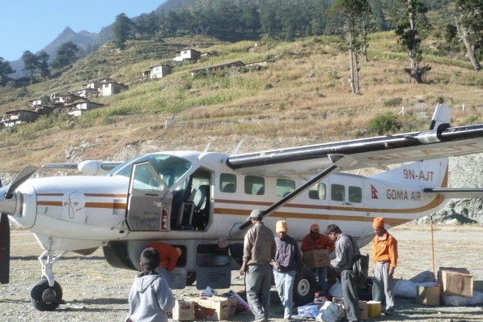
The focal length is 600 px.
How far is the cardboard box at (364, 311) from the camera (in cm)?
982.8
